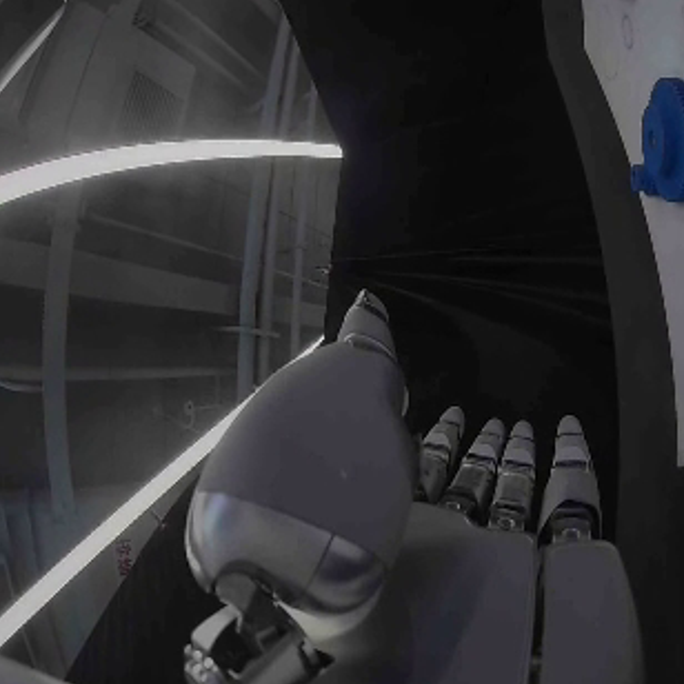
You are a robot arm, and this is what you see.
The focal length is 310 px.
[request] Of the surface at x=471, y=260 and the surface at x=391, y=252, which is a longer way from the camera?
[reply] the surface at x=391, y=252
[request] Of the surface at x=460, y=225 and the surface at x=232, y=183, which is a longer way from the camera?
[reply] the surface at x=232, y=183
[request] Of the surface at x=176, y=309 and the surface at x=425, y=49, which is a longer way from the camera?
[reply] the surface at x=176, y=309
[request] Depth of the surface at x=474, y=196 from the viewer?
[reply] 4.0 feet
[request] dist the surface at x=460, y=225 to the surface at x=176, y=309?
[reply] 7.1 feet
